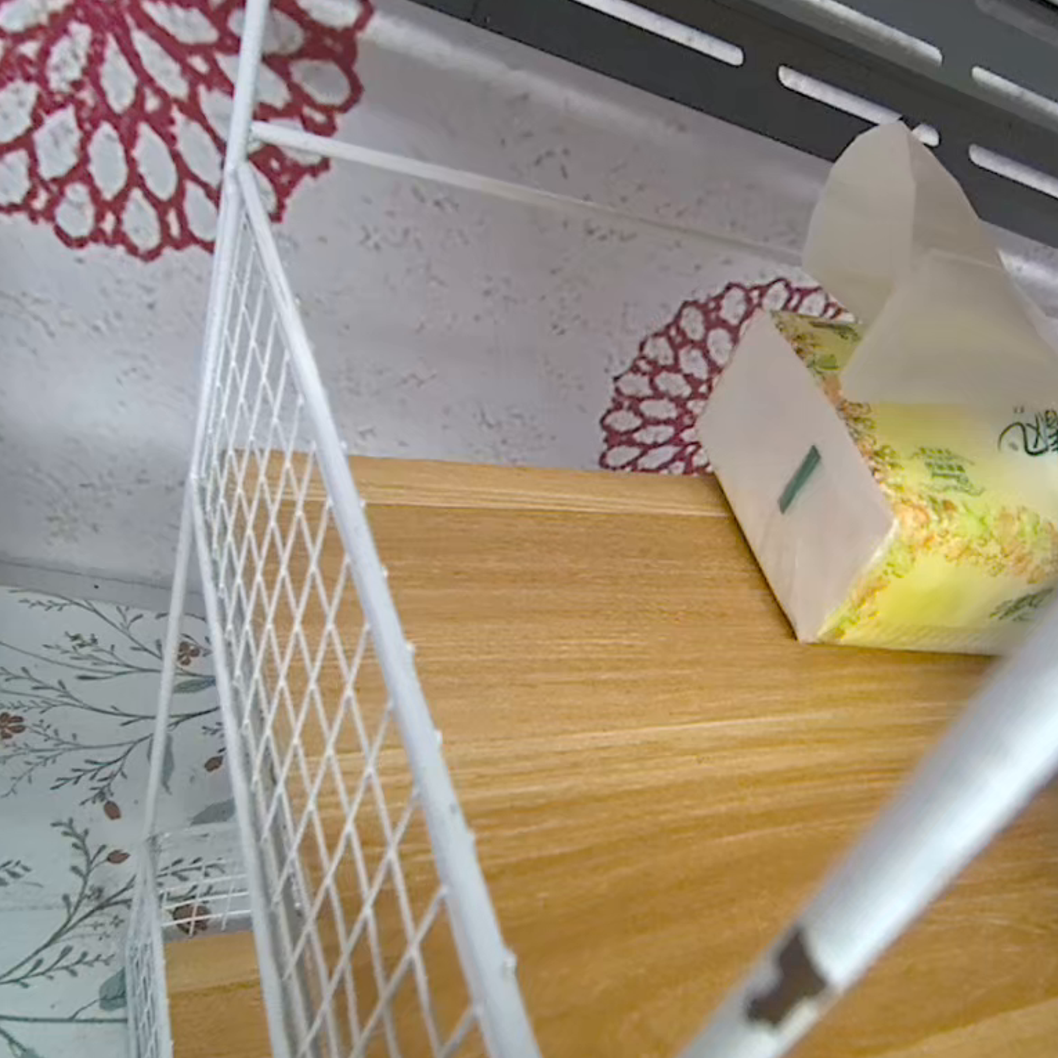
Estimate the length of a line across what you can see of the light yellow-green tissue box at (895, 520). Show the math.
Real span ≈ 6.5 cm
Opposite edges: (849, 644), (940, 403)
Apparent span = √((940 - 849)² + (644 - 403)²) = 258 px
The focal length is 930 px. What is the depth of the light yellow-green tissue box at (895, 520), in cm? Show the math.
Depth = focal length · real span / apparent span = 930 · 6.5 / 258 = 23.4 cm
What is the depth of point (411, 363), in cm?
49.0
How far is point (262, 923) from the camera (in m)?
0.159
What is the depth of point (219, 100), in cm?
39.4
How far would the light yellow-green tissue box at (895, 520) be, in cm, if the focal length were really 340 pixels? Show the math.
Depth = focal length · real span / apparent span = 340 · 6.5 / 258 = 8.6 cm
